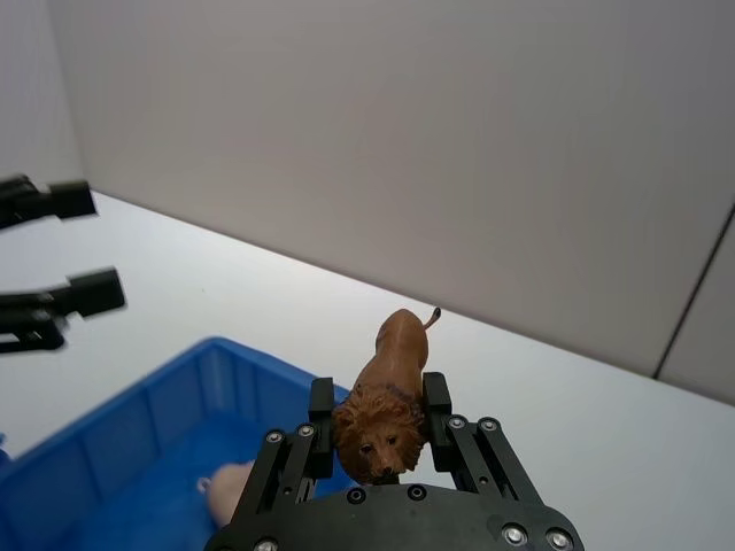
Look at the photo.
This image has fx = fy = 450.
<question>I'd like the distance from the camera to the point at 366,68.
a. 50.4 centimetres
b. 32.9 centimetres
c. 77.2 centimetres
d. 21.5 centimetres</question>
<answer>a</answer>
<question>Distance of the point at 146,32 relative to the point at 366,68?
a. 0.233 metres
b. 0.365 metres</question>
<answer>b</answer>
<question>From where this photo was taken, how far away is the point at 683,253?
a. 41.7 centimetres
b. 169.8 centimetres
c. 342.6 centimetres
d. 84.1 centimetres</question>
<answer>a</answer>
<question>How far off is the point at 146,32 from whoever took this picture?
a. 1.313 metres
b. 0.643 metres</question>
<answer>b</answer>
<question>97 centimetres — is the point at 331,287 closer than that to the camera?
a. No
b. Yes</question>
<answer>b</answer>
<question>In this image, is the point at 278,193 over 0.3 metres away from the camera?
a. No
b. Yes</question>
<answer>b</answer>
